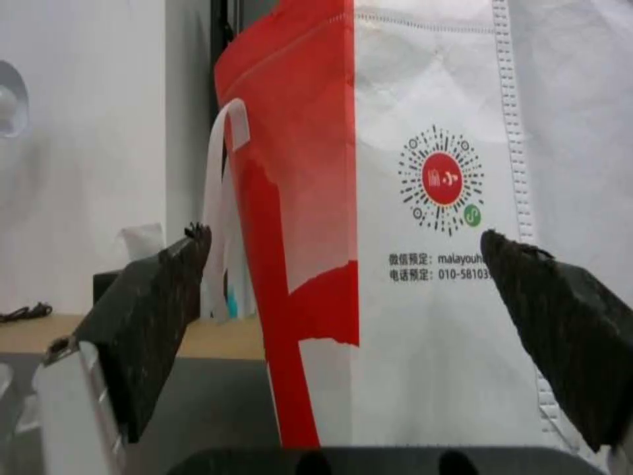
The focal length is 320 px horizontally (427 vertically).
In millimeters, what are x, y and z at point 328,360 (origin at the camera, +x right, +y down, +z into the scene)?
(5, 51, 173)

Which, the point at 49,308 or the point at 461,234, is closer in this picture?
the point at 461,234

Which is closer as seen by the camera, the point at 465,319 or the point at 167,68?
the point at 465,319

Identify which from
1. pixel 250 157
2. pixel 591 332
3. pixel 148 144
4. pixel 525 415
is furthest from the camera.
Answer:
pixel 148 144

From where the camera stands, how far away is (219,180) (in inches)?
9.00

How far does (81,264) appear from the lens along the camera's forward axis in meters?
0.858

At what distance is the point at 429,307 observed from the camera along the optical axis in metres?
0.165

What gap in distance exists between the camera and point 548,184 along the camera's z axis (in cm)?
17.4

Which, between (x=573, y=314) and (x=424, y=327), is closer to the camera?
(x=573, y=314)

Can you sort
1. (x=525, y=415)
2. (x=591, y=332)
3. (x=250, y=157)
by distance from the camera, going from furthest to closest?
(x=250, y=157) > (x=525, y=415) > (x=591, y=332)

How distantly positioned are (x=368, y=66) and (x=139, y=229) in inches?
28.14

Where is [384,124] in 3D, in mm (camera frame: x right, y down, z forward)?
(36, -46, 178)

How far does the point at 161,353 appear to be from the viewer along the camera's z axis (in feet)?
0.293

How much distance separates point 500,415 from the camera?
16.1 cm

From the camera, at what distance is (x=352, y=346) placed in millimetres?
167

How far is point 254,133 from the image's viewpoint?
0.728 feet

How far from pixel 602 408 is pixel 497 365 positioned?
0.095 meters

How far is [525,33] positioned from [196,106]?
0.980 metres

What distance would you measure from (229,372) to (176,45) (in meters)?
0.732

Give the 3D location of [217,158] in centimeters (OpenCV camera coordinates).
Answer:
(-7.2, -4.1, 22.7)

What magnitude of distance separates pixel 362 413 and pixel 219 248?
0.138m

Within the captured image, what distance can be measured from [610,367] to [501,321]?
0.098 metres

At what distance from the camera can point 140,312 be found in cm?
8.1
